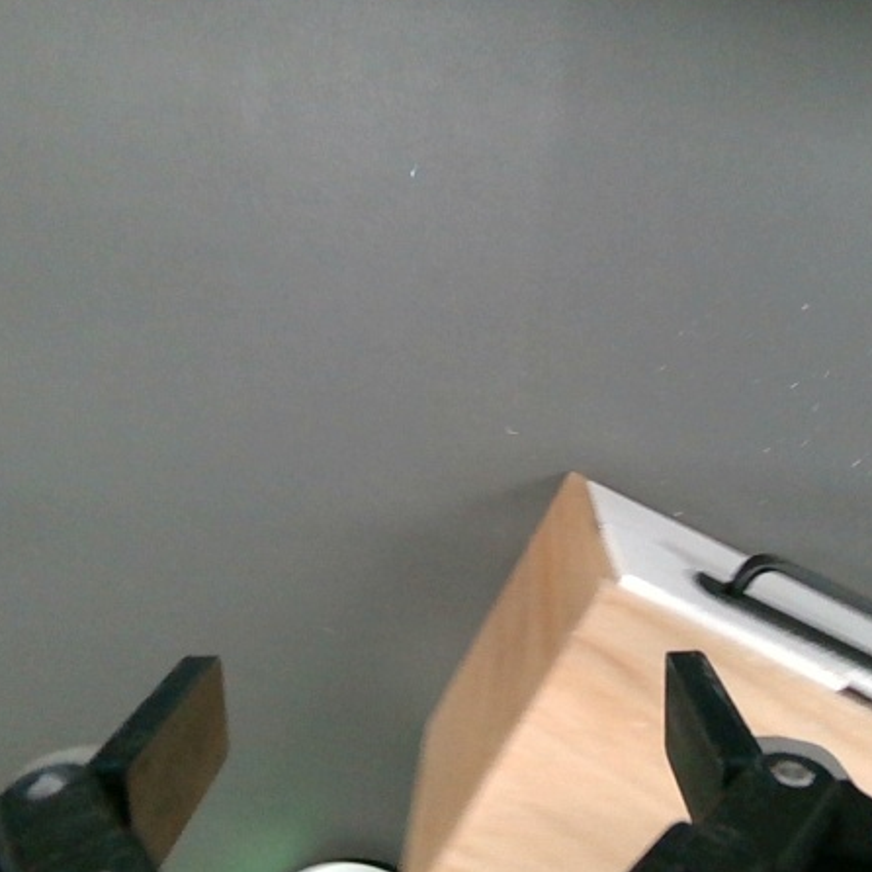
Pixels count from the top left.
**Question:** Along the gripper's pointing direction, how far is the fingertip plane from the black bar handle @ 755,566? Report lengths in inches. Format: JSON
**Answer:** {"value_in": 10.7}

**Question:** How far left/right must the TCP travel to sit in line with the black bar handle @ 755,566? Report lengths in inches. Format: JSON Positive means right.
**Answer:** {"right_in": 6.4}

